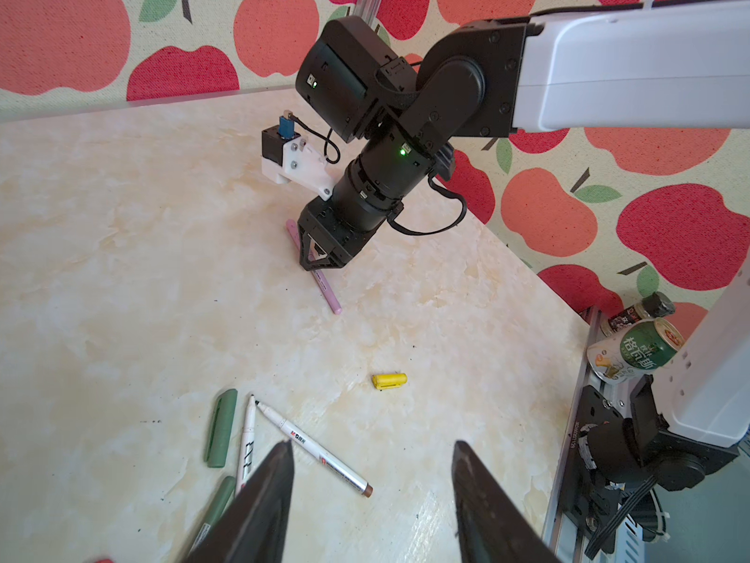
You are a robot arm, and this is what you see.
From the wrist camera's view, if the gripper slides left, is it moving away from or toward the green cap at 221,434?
toward
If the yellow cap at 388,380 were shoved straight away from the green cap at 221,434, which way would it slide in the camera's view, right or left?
right
